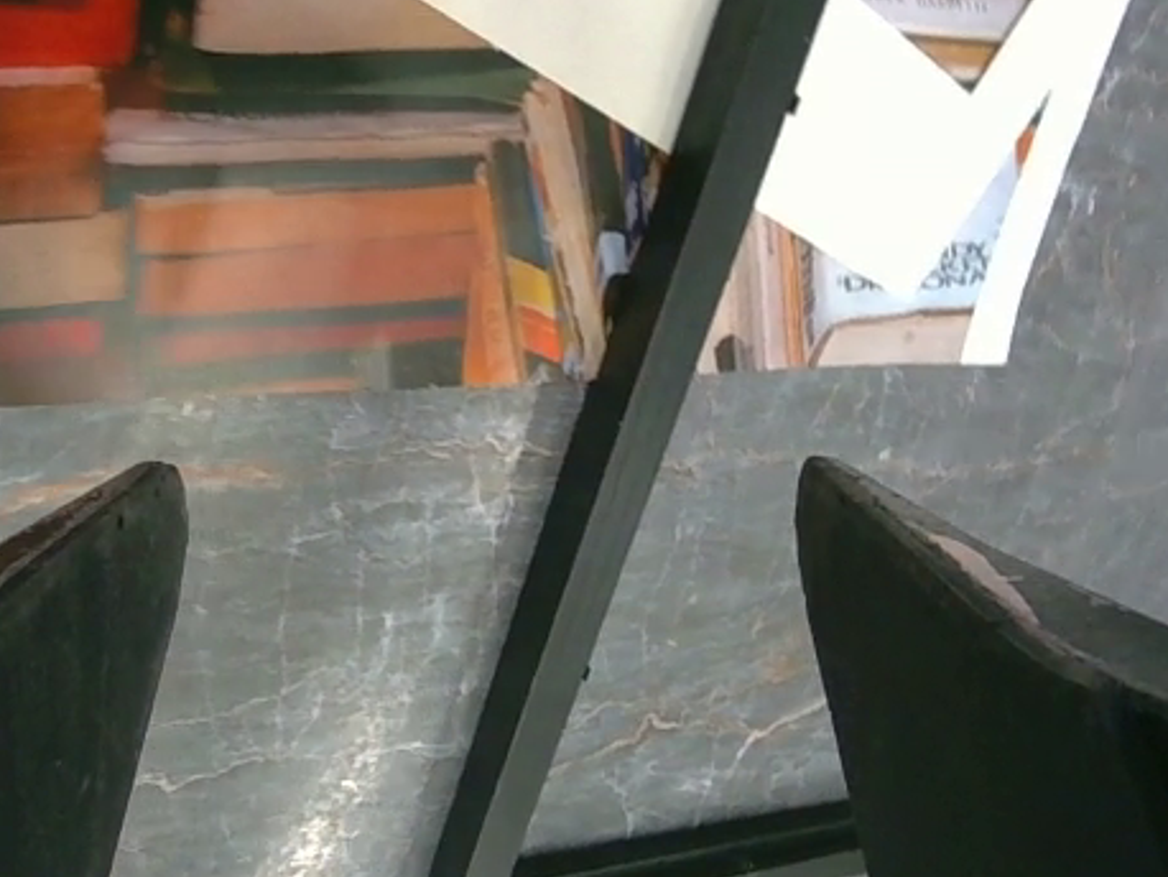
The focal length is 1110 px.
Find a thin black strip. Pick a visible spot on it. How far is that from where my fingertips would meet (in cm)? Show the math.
Where the fingertips would meet: at (485, 483), depth ~ 14.9 cm
Thin black strip: at (756, 29), depth ~ 22.2 cm
Ahead = object depth - fingertip depth = 22.2 - 14.9 = 7.3 cm
Right of the fingertips ~ 5.4 cm
Down from the fingertips ~ -8.2 cm
Distance = sqrt(ahead**2 + right**2 + down**2) = sqrt(7.3**2 + 5.4**2 + (-8.2)**2) = 12.2 cm
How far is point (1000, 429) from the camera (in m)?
0.336
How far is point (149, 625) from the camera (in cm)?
13.3
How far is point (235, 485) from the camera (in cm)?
23.1
